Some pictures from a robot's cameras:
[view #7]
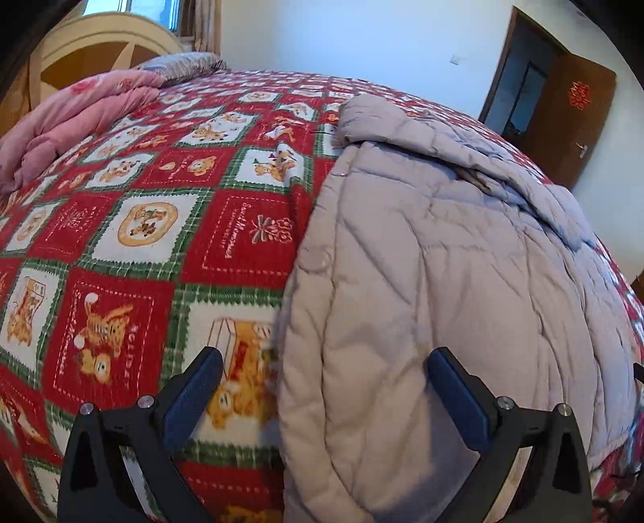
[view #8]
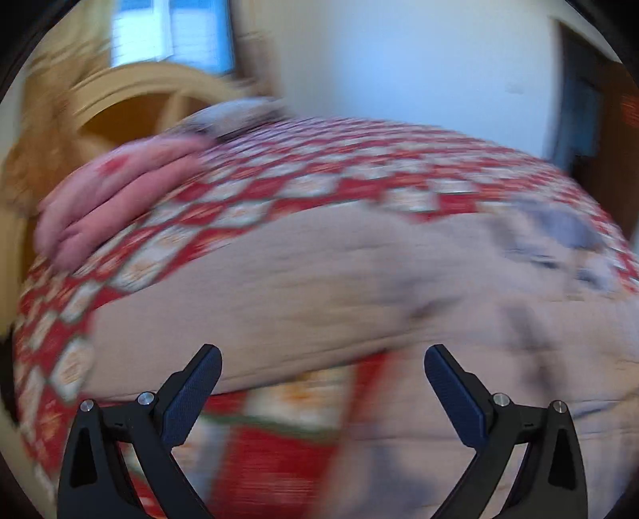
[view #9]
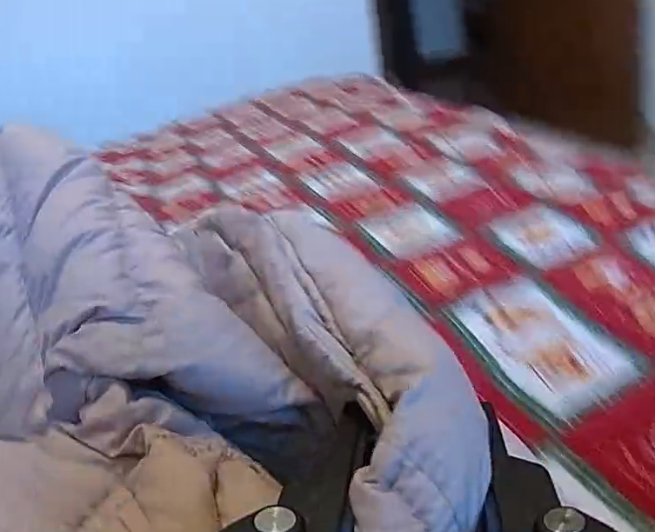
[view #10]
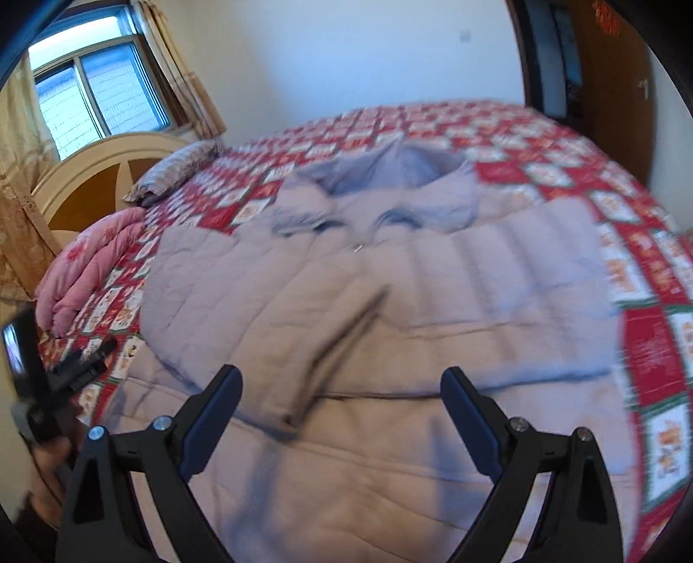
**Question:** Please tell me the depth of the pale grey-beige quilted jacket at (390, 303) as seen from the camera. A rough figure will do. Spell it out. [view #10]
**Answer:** Nineteen centimetres

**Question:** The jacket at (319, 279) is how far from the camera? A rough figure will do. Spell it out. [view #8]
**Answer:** Twenty-two centimetres

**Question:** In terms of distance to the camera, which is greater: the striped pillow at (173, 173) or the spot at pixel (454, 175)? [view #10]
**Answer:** The striped pillow at (173, 173)

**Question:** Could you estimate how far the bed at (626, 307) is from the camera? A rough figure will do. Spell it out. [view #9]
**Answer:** Thirty-two centimetres

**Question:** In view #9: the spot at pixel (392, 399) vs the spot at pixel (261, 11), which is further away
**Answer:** The spot at pixel (261, 11)

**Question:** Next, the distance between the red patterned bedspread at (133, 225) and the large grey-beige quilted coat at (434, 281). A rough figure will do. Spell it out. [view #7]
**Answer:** Twenty centimetres

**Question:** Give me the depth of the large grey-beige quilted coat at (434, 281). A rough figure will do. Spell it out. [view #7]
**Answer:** Twelve centimetres

